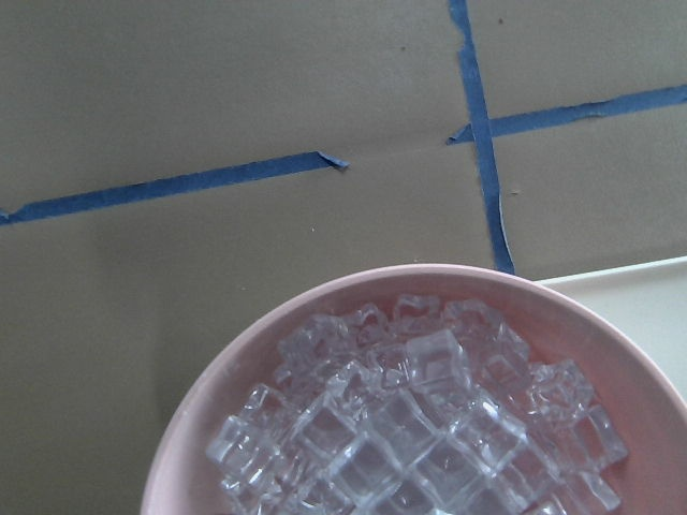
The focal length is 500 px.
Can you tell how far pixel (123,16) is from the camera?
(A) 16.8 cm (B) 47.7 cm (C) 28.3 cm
(C)
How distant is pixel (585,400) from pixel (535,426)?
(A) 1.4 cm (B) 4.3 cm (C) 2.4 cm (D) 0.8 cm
(C)
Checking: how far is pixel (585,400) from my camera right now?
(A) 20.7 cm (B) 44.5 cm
(A)
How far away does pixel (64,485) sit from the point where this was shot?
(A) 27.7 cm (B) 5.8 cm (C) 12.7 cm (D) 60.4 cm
(A)
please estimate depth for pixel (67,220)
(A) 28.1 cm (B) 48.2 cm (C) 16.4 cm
(A)
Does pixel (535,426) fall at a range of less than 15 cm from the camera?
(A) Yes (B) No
(B)
